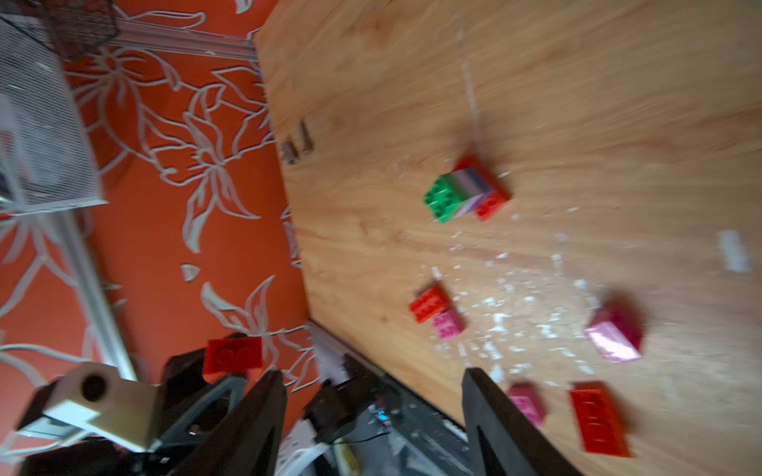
How much should the end effector move right or left, up or down, and forward or back to get to the pink brick at (522, 394)? Answer: 17.1 cm to the right; 20.5 cm down; 13.6 cm forward
